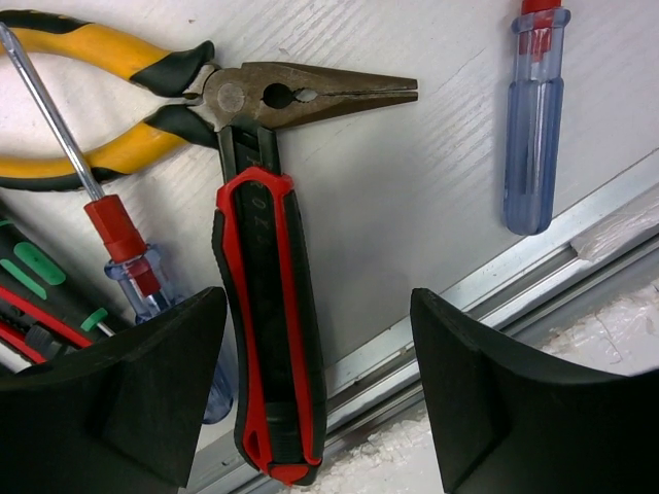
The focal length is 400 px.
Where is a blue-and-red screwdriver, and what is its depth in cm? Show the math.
Location: (536, 87)
Opposite edges: (508, 114), (559, 119)
Span in pixels = sqrt((559 - 508)**2 + (119 - 114)**2) = 51 px
True span ~ 1.5 cm
Distance = focal length * true span / span in pixels = 400 * 1.5 / 51 = 11.8 cm
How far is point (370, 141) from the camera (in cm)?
13.9
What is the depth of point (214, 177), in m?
0.147
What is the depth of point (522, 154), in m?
0.131
